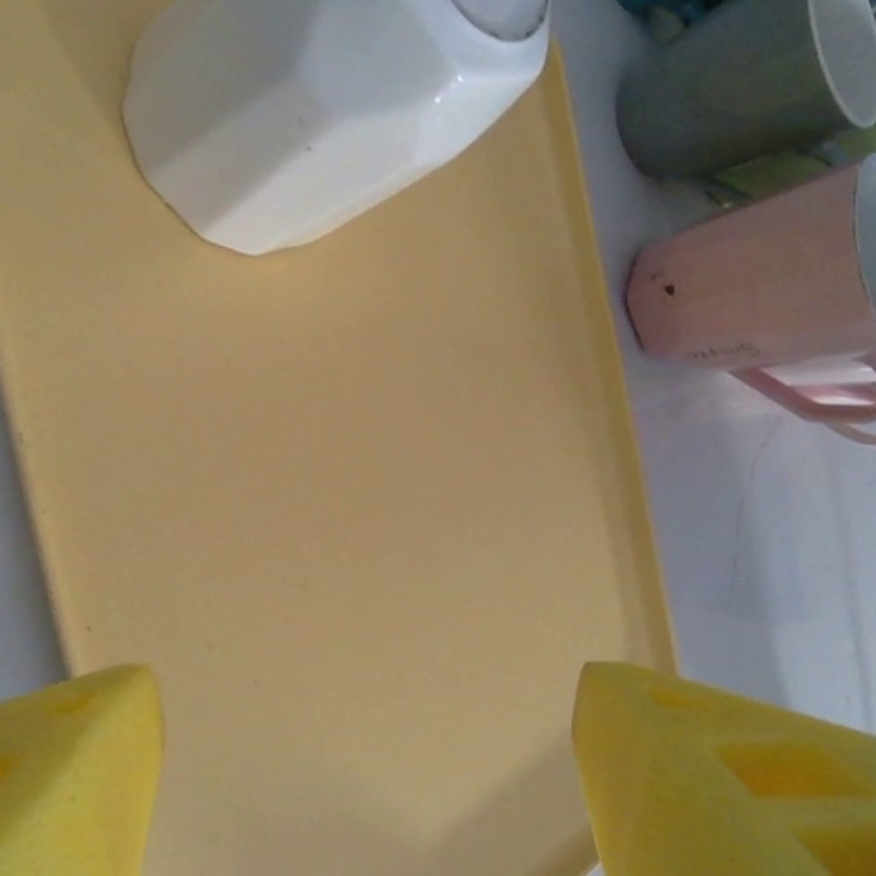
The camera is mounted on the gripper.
Input: how much do we shift the wrist sideways to center the fingers on the grey-green mug at (729, 83)
Give it in cm. Count right as positive.
Output: +16.9
Input: In the direction the gripper is pointing, how far off is the grey-green mug at (729, 83), in cm?
Output: 30.5
Input: Distance the end effector must still advance to come level with the pink mug at (768, 271), in cm?
Output: 24.2
Input: How much lateral travel brings the tool tip in line with the pink mug at (768, 271), in cm? Use signs: + is right.
Output: +17.3
